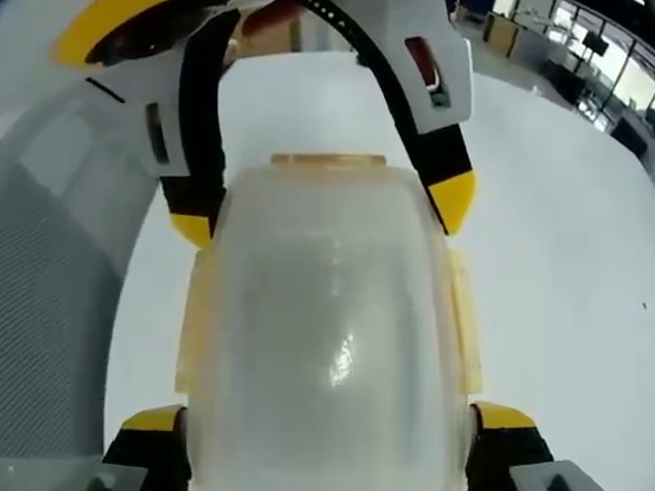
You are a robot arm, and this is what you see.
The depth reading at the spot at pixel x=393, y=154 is 0.256 m.
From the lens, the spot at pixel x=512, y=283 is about 0.186 m away.
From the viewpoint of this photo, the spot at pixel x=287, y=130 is 0.276 m away.
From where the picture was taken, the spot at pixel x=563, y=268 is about 0.193 m away.
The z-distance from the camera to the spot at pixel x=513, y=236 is 0.210 m.
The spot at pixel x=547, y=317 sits 0.169 m from the camera.
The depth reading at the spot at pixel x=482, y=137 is 0.288 m.
